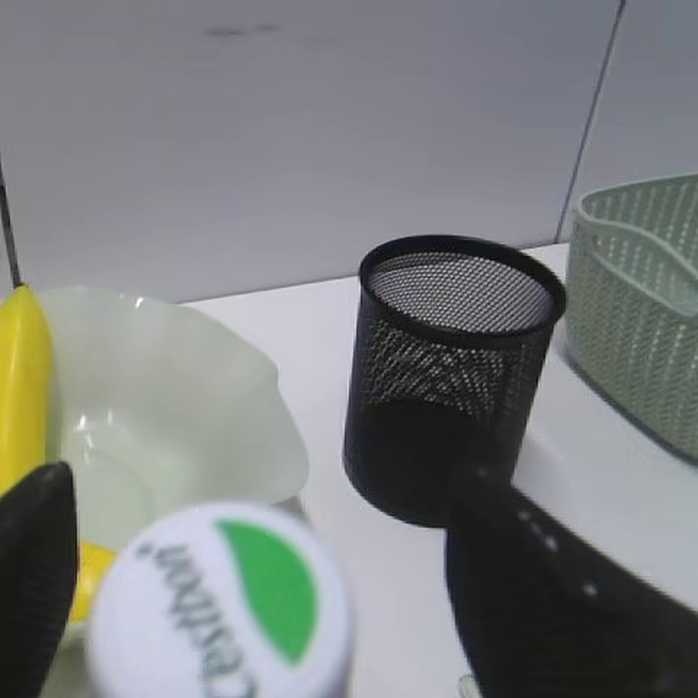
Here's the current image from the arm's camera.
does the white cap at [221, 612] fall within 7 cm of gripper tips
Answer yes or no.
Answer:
Yes.
